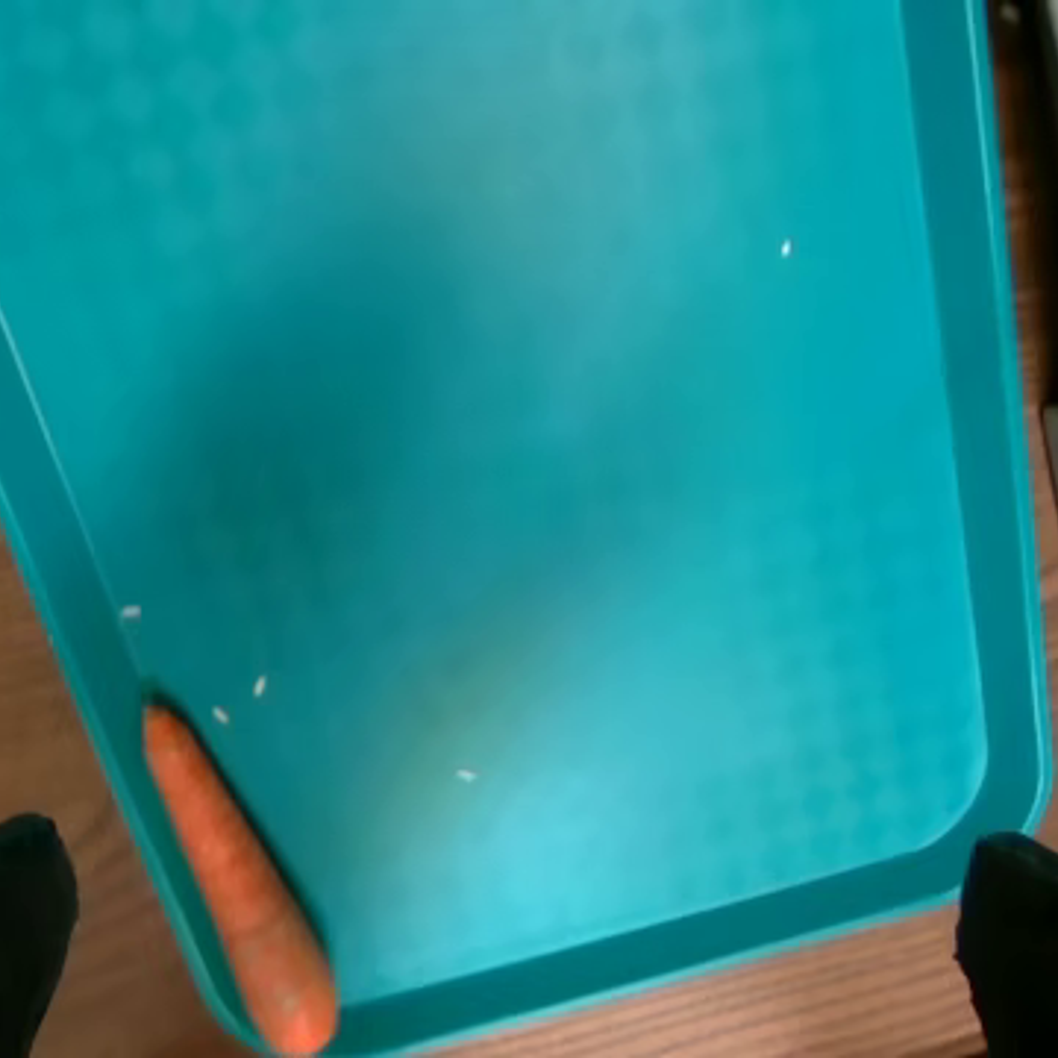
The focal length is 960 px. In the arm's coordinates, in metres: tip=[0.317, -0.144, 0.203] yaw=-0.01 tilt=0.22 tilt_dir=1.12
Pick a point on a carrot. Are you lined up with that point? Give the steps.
Carrot: pixel (271, 950)
Spot straight below the gripper: (454, 471)
Gap right in the image ≈ -0.059 m
Gap up in the image ≈ -0.153 m
Image right, in the arm's axes = (cos(yaw), sin(yaw)) = (cos(-0.01), sin(-0.01)) = (1.000, -0.010)
Image up, in the arm's axes = (-sin(yaw), cos(yaw)) = (0.010, 1.000)
Move = gap right * image right + gap up * image up = -0.059 * (1.000, -0.010) + (-0.153) * (0.010, 1.000) = (-0.061, -0.152) m
Target = tip + move = (0.317, -0.144) + (-0.061, -0.152) = (0.256, -0.296) m
Length of the move = sqrt((-0.061)^2 + (-0.152)^2) = 0.164 m
Lined up (within 0.02 m)? 0.164 >= 0.02, so no
